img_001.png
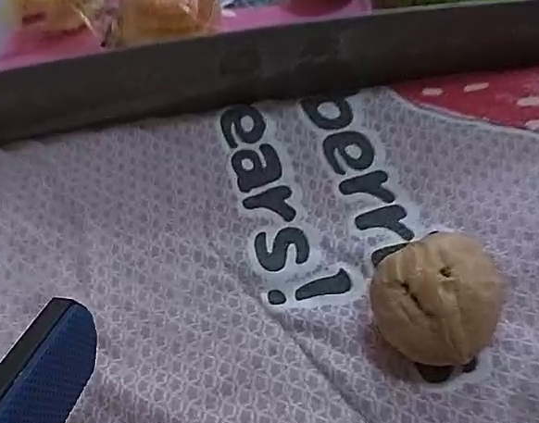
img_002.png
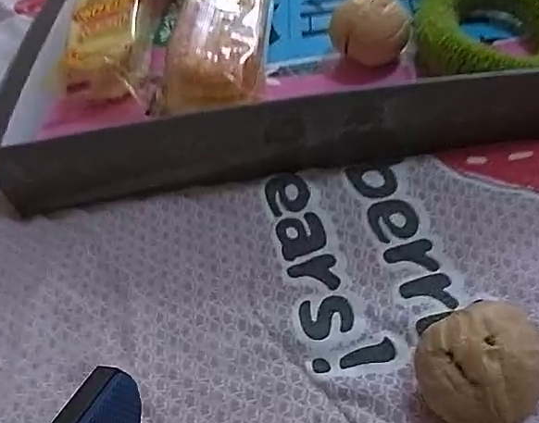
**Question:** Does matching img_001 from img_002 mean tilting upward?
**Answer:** no

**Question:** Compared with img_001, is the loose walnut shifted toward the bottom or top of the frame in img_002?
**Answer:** bottom

